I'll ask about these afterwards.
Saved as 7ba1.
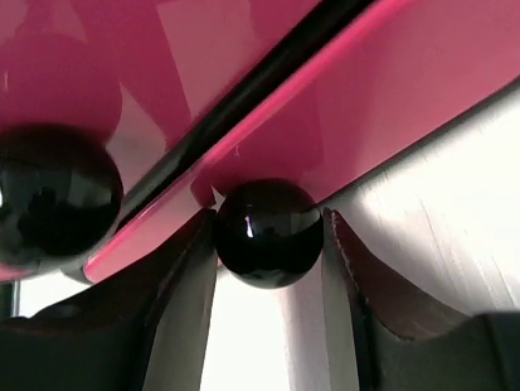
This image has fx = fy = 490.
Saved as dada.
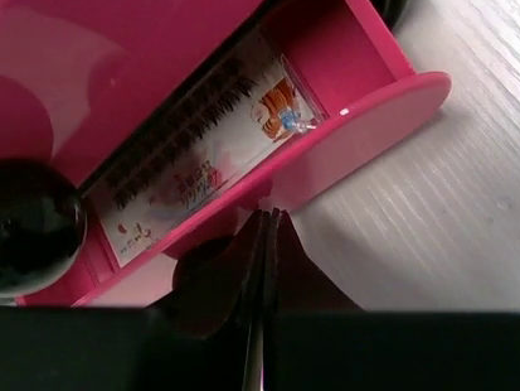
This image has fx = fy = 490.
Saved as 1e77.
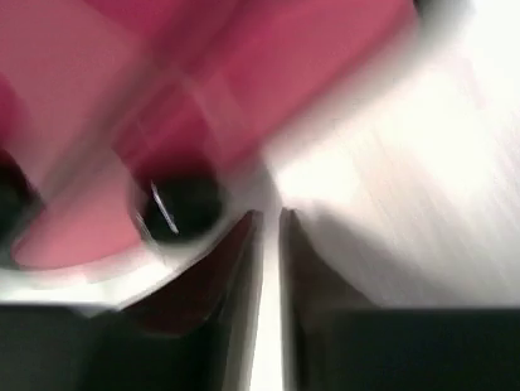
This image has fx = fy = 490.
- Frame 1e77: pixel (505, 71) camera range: 11.1 centimeters
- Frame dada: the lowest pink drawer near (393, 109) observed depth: 11.8 centimeters
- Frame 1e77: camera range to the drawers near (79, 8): 8.2 centimeters
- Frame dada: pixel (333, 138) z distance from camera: 11.8 centimeters
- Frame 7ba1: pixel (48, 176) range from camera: 9.4 centimeters
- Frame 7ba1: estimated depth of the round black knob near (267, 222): 12.6 centimeters
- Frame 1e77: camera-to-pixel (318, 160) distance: 15.2 centimeters
